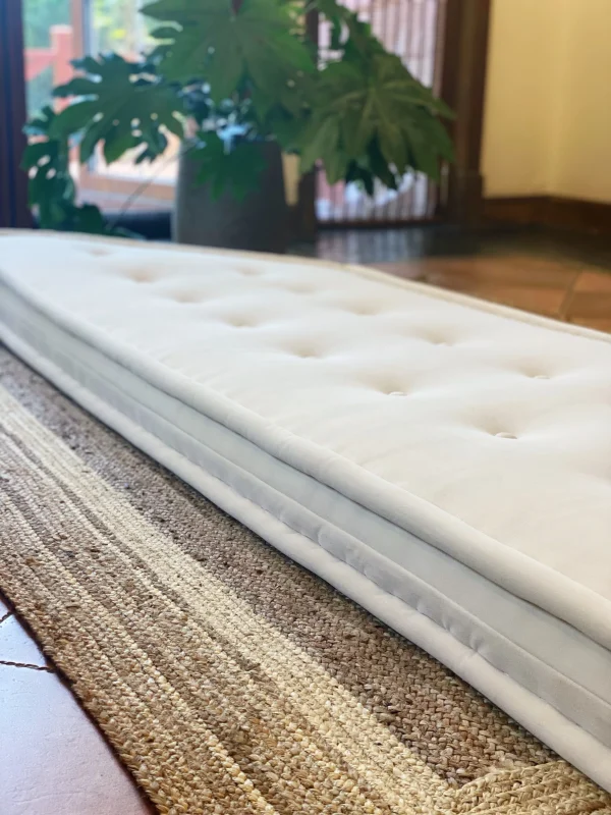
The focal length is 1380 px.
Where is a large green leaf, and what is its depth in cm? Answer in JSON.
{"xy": [375, 120], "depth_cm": 322.6}
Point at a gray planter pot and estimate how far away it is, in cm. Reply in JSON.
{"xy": [231, 212], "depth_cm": 364.4}
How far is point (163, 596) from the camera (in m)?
1.948
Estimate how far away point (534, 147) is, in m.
4.795
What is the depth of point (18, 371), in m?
2.587
